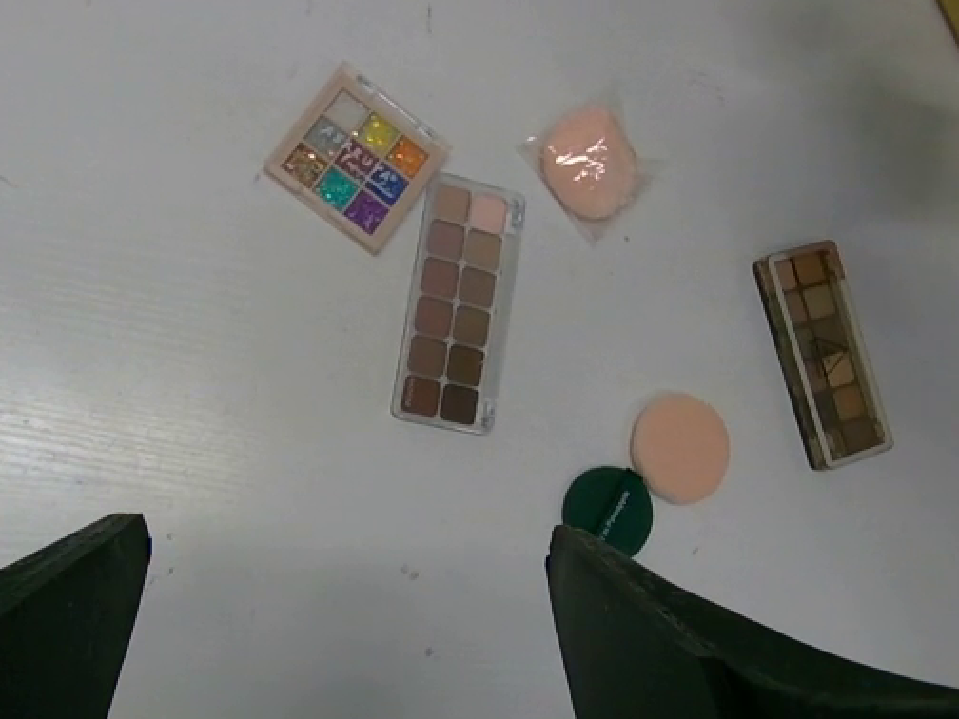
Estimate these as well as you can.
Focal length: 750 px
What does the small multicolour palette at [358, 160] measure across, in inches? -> 2.7
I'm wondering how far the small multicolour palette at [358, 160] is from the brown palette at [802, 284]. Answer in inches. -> 10.6
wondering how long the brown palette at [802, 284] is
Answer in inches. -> 5.0
